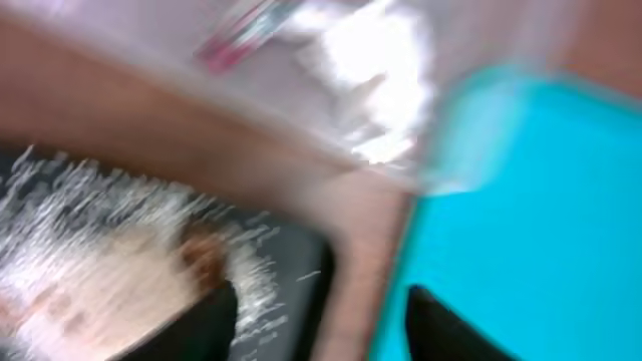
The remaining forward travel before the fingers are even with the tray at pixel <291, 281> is 118 millimeters.
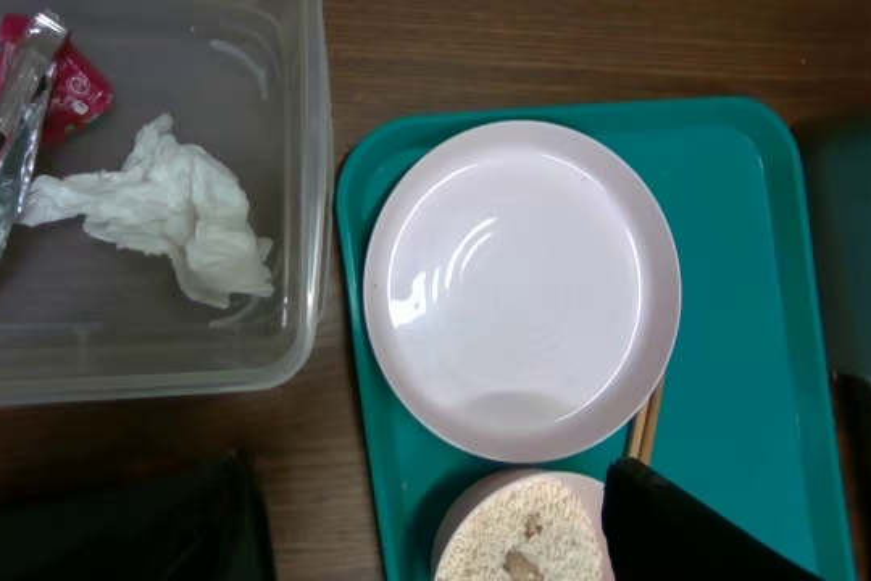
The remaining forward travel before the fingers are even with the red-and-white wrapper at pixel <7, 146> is 145 millimeters.
